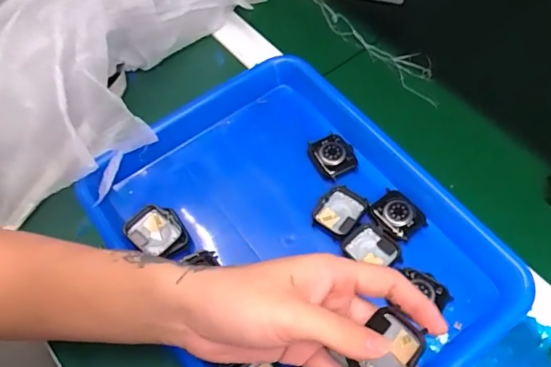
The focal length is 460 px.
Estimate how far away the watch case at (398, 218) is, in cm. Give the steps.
Edges: (380, 197), (415, 233)
Actual size: about 4.3 cm
Size in pixels = sqrt((415 - 380)^2 + (233 - 197)^2) = 50 px
Distance = focal length * actual size / size in pixels = 460 * 4.3 / 50 = 39.6 cm
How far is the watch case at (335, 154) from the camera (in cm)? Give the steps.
Edges: (323, 137), (341, 175)
Actual size: about 4.1 cm
Size in pixels = sqrt((341 - 323)^2 + (175 - 137)^2) = 42 px
Distance = focal length * actual size / size in pixels = 460 * 4.1 / 42 = 44.9 cm
